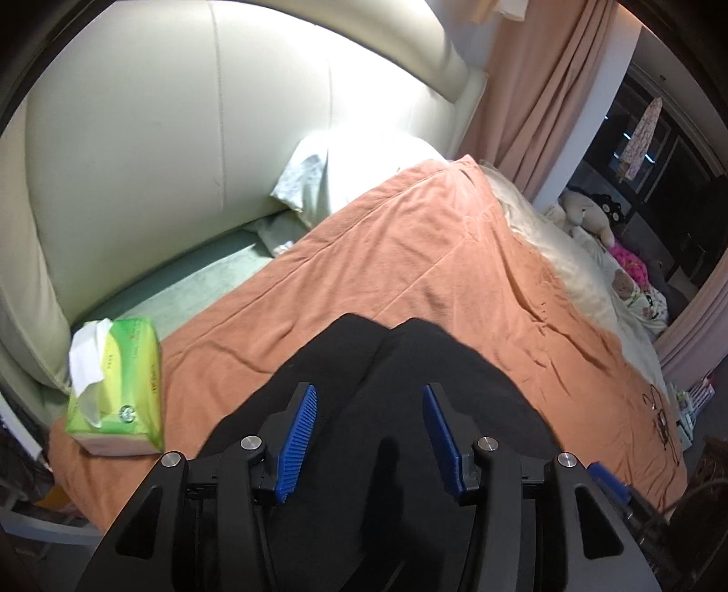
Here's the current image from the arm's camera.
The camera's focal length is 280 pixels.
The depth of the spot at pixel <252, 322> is 30.9 centimeters.
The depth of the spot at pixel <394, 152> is 43.7 centimeters.
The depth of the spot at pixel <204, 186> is 27.6 centimeters.
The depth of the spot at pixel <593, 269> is 92.2 centimeters.
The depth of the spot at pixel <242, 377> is 27.4 centimeters.
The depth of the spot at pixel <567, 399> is 45.5 centimeters.
